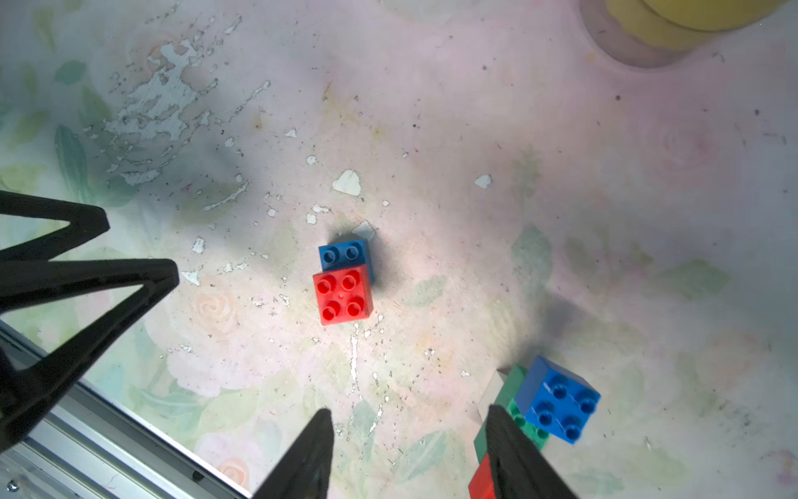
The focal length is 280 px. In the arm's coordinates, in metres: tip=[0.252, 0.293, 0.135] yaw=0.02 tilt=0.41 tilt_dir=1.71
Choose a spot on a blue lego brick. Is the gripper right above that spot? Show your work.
Blue lego brick: pixel (555, 397)
Spot straight below the gripper: (411, 318)
Error right in the image ≈ 0.080 m
Error up in the image ≈ -0.022 m
Image right, in the arm's axes = (cos(yaw), sin(yaw)) = (cos(0.02), sin(0.02)) = (1.000, 0.020)
Image up, in the arm's axes = (-sin(yaw), cos(yaw)) = (-0.020, 1.000)
Move = error right × image right + error up × image up = 0.080 × (1.000, 0.020) + (-0.022) × (-0.020, 1.000) = (0.080, -0.020) m
New position = tip + move = (0.252, 0.293) + (0.080, -0.020) = (0.332, 0.273) m
Length of the move = √(0.080² + (-0.020)²) = 0.082 m
Lined up (within 0.02 m)? 0.082 ≥ 0.02, so no
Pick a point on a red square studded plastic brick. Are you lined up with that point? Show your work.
Red square studded plastic brick: pixel (342, 286)
Spot straight below the gripper: (411, 318)
Error right in the image ≈ -0.042 m
Error up in the image ≈ 0.029 m
Image right, in the arm's axes = (cos(yaw), sin(yaw)) = (cos(0.02), sin(0.02)) = (1.000, 0.020)
Image up, in the arm's axes = (-sin(yaw), cos(yaw)) = (-0.020, 1.000)
Move = error right × image right + error up × image up = -0.042 × (1.000, 0.020) + 0.029 × (-0.020, 1.000) = (-0.043, 0.028) m
New position = tip + move = (0.252, 0.293) + (-0.043, 0.028) = (0.209, 0.321) m
Length of the move = √((-0.043)² + 0.028²) = 0.051 m
Lined up (within 0.02 m)? 0.051 ≥ 0.02, so no
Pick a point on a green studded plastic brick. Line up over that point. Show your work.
Green studded plastic brick: pixel (513, 383)
Spot straight below the gripper: (411, 318)
Error right in the image ≈ 0.068 m
Error up in the image ≈ -0.030 m
Image right, in the arm's axes = (cos(yaw), sin(yaw)) = (cos(0.02), sin(0.02)) = (1.000, 0.020)
Image up, in the arm's axes = (-sin(yaw), cos(yaw)) = (-0.020, 1.000)
Move = error right × image right + error up × image up = 0.068 × (1.000, 0.020) + (-0.030) × (-0.020, 1.000) = (0.069, -0.029) m
New position = tip + move = (0.252, 0.293) + (0.069, -0.029) = (0.321, 0.264) m
Length of the move = √(0.069² + (-0.029)²) = 0.075 m
Lined up to begin with (within 0.02 m)? 0.075 ≥ 0.02, so no
